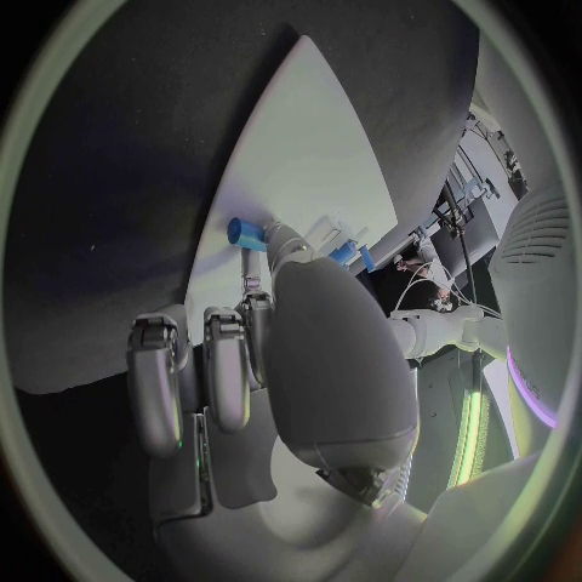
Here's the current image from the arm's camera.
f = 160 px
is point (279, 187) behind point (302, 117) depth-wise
yes
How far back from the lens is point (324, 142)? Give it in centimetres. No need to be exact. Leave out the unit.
8
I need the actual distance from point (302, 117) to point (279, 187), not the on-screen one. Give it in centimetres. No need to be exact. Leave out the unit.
4
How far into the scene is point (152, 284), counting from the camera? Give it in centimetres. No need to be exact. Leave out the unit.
11
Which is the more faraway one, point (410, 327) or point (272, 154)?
point (410, 327)
